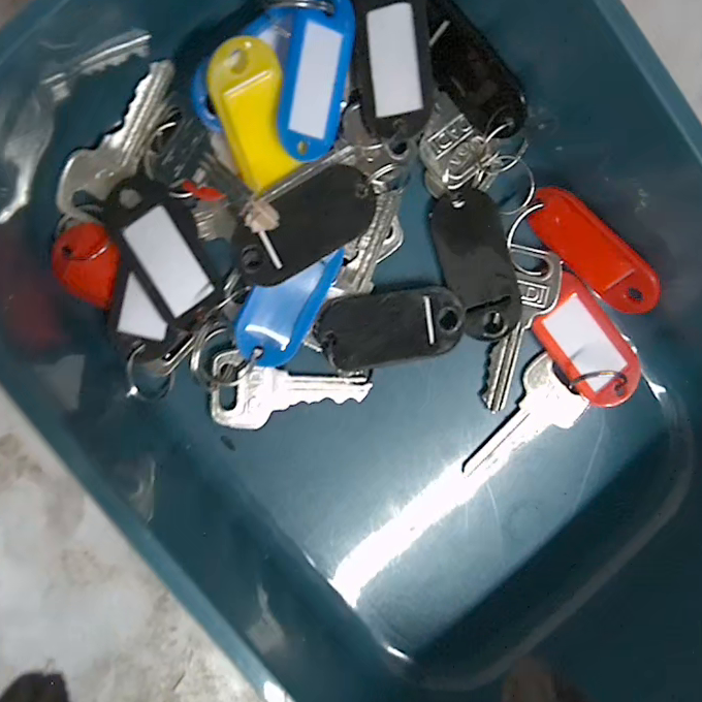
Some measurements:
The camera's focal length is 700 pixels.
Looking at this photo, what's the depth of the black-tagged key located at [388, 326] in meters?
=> Somewhere near 0.223 m.
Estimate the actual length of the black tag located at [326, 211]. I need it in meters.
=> 0.047 m or so.
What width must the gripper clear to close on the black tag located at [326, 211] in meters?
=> 0.022 m wide.
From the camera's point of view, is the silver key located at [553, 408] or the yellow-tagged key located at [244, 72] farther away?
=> Farther: the silver key
